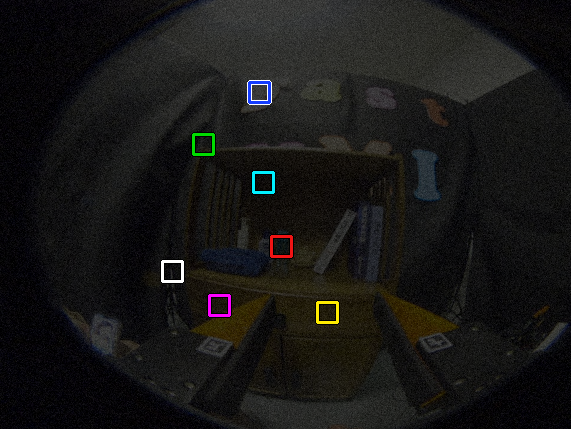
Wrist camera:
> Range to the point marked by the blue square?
97.1 cm
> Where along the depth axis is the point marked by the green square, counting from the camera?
93.1 cm
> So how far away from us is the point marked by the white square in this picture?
87.5 cm
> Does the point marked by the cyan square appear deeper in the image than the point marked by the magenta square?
yes
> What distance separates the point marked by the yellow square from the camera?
39.2 cm
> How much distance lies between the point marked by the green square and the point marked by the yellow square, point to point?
103.7 cm
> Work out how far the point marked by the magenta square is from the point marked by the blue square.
124.5 cm
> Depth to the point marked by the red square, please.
71.2 cm
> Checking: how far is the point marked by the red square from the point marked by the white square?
65.9 cm
